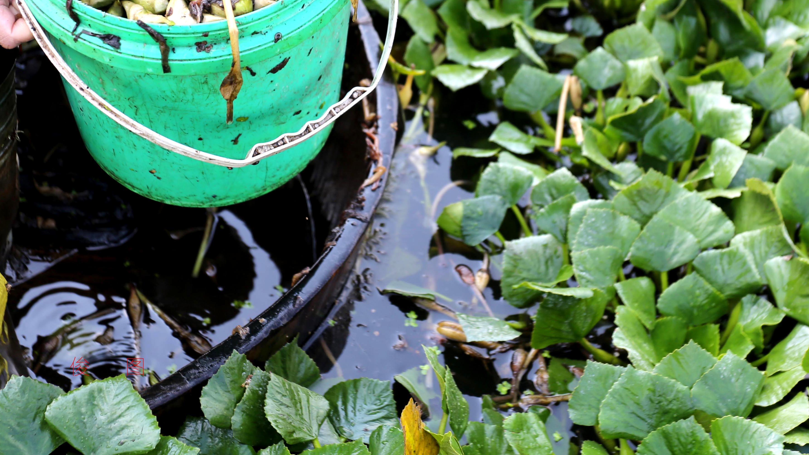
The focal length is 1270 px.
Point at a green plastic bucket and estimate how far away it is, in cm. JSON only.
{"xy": [185, 87], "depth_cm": 94.4}
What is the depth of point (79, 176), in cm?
127.4
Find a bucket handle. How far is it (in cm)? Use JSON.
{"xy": [258, 148], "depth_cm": 98.7}
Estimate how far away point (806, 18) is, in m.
1.366
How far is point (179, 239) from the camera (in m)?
1.258
